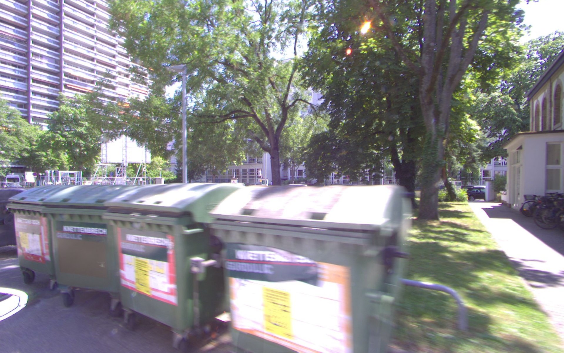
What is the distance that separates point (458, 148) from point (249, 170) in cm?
4270

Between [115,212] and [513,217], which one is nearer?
[115,212]

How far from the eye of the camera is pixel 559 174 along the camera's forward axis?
15.7 metres

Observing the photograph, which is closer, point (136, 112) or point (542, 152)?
point (136, 112)

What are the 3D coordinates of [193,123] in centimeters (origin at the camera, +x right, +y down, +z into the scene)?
(-358, -224, 1161)

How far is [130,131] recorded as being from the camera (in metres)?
12.3

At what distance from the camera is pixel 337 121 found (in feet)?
62.0

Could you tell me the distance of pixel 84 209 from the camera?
3225 millimetres

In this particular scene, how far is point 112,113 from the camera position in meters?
11.7

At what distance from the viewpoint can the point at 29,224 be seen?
403cm

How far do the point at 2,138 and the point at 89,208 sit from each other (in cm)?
4296

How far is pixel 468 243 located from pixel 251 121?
14121 millimetres

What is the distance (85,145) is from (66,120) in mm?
3192

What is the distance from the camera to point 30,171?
57591 mm

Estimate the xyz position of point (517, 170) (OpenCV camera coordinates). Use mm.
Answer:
(13234, -629, 16209)

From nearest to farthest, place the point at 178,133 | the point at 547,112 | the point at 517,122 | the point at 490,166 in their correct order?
the point at 178,133, the point at 547,112, the point at 517,122, the point at 490,166

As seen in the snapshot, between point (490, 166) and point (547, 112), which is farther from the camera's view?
point (490, 166)

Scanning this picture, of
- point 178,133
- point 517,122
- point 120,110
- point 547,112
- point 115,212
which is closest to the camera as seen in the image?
point 115,212

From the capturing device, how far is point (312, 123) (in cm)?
2121

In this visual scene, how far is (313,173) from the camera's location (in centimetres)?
1775

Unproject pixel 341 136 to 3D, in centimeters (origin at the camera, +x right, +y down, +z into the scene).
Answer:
(414, -302, 2016)

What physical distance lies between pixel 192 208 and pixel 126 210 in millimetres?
856

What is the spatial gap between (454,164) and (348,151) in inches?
445
